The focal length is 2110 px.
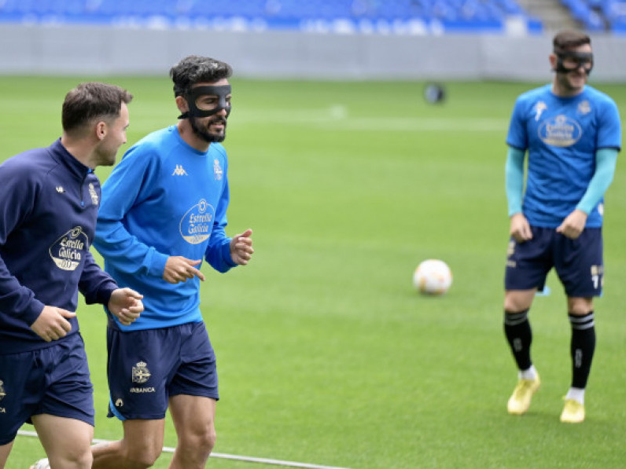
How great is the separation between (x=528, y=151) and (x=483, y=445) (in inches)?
96.8

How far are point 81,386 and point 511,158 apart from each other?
628cm

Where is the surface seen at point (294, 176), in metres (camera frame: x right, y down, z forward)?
(-0.32, -1.01, 36.72)

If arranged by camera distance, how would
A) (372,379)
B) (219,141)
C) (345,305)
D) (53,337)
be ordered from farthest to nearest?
1. (345,305)
2. (372,379)
3. (219,141)
4. (53,337)

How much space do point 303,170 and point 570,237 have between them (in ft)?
77.9

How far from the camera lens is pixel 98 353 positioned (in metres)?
17.5

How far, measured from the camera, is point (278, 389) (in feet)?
51.7

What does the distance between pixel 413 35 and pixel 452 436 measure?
66883mm

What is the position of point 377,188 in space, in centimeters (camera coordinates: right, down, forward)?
(107, -76, 3475)

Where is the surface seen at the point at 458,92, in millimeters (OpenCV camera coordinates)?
(4687, -4573, 67884)

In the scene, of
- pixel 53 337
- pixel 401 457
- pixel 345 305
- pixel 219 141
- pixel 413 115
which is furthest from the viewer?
pixel 413 115

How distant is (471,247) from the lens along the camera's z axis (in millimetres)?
26472

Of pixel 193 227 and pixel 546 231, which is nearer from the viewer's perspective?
pixel 193 227

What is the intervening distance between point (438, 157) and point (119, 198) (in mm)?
31186

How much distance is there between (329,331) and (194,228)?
848cm

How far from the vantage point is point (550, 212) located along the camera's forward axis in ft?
47.8

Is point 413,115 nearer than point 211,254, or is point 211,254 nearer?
point 211,254

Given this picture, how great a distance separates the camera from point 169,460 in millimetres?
12827

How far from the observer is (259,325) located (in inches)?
763

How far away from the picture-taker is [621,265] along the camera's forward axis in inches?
964

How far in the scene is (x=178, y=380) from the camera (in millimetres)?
10538

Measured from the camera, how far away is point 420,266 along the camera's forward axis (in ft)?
72.4

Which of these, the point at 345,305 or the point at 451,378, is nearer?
the point at 451,378
